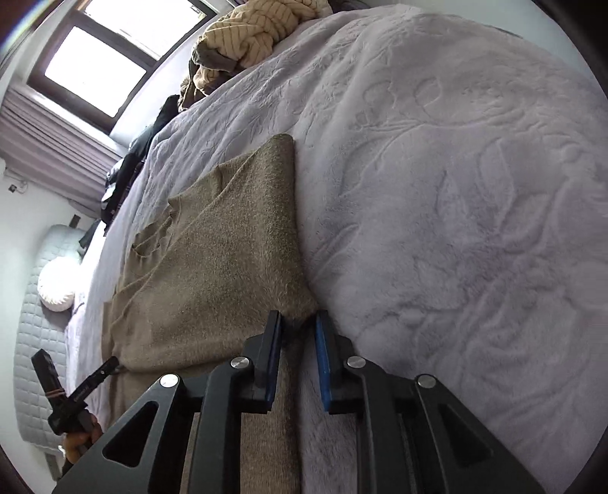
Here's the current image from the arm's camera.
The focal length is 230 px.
Checking the surface at [187, 157] against the surface at [157, 268], the one with less depth is the surface at [157, 268].
The direct distance between the surface at [330, 171] and the surface at [278, 200] works out to 38 millimeters.
As the crow flies, the surface at [222, 136] to the surface at [374, 189] is 254 millimeters.
The surface at [187, 157] lies at a distance from the surface at [157, 268] of about 192 millimeters.
